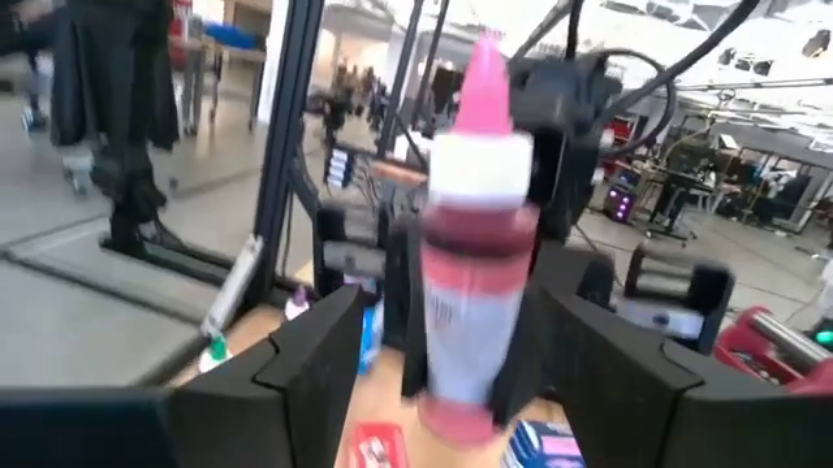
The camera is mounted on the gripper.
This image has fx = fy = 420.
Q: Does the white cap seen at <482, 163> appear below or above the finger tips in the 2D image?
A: Above
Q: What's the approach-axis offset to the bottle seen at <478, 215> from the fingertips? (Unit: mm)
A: 14 mm
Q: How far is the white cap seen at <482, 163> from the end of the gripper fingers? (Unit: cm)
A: 3.7 cm
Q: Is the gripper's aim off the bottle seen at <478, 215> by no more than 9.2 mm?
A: No
